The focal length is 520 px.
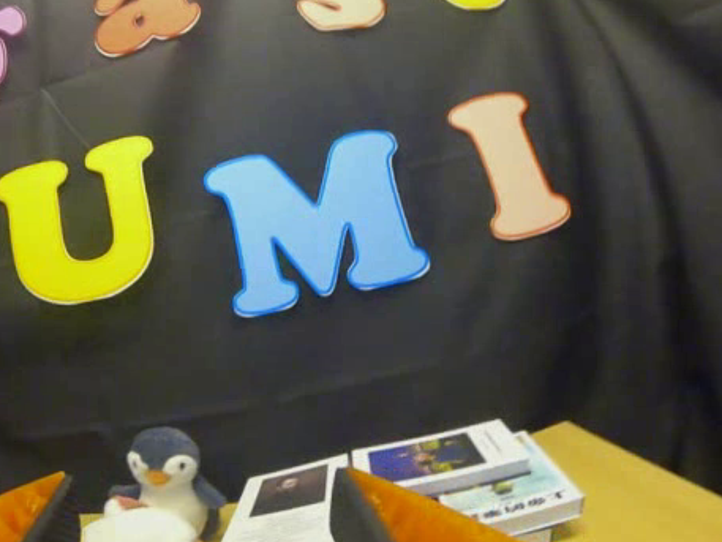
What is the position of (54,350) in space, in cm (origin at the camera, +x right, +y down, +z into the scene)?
(-55.8, 17.3, 82.7)

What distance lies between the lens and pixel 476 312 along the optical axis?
0.936m

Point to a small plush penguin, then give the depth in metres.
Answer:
(171, 478), 0.622 metres

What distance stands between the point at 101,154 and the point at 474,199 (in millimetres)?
702

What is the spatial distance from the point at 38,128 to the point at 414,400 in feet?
3.093

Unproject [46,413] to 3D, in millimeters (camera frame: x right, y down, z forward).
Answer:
(-580, 319, 818)

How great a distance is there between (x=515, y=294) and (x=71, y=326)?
0.822m

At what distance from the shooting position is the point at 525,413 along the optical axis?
92.9 cm

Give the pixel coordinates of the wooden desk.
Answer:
[681,541]

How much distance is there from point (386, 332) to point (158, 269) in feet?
1.398

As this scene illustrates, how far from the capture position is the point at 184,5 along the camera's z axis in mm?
899

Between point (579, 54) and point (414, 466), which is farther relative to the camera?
point (579, 54)

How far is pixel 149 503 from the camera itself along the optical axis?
606 millimetres

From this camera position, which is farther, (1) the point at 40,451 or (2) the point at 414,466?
(1) the point at 40,451

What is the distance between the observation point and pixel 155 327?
0.862 metres

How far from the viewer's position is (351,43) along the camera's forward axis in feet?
3.082

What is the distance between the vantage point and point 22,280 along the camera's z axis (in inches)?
32.27

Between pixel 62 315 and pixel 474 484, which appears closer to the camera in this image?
pixel 474 484

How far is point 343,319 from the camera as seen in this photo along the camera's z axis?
91.2cm
